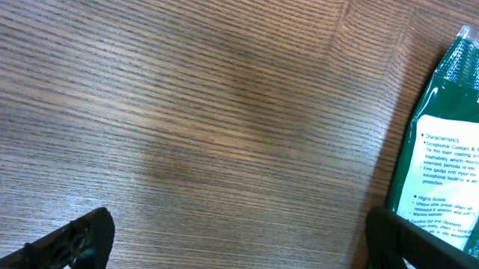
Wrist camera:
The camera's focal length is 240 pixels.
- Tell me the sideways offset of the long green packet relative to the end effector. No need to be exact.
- Right: 114 mm
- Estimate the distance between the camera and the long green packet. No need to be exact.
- 139 mm
